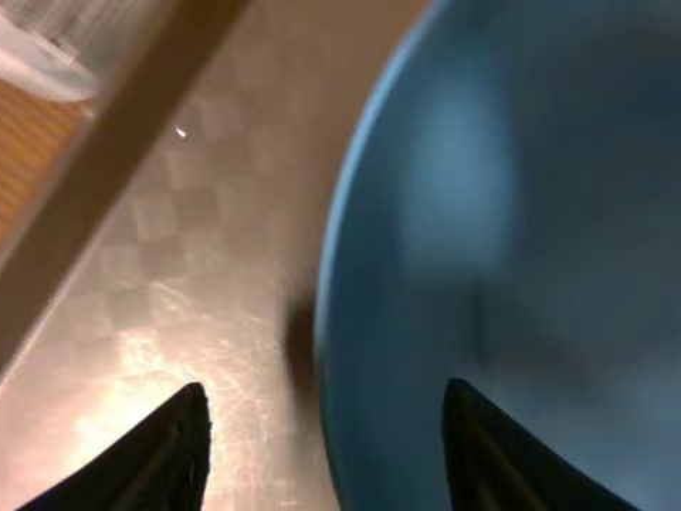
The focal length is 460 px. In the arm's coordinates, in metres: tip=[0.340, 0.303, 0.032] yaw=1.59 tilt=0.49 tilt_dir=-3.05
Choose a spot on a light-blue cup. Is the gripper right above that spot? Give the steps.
Light-blue cup: pixel (548, 257)
Going straight down, the gripper lands at: (320, 382)
Gap right in the image: about 0.064 m
Gap up in the image: about 0.036 m
Image right, in the arm's axes = (cos(yaw), sin(yaw)) = (cos(1.59), sin(1.59)) = (-0.019, 1.000)
Image up, in the arm's axes = (-sin(yaw), cos(yaw)) = (-1.000, -0.019)
Move = gap right * image right + gap up * image up = 0.064 * (-0.019, 1.000) + 0.036 * (-1.000, -0.019) = (-0.037, 0.063) m
Goal = tip + move = (0.340, 0.303) + (-0.037, 0.063) = (0.303, 0.366) m
Length of the move = sqrt((-0.037)^2 + 0.063^2) = 0.073 m
Lined up (within 0.02 m)? 0.073 >= 0.02, so no
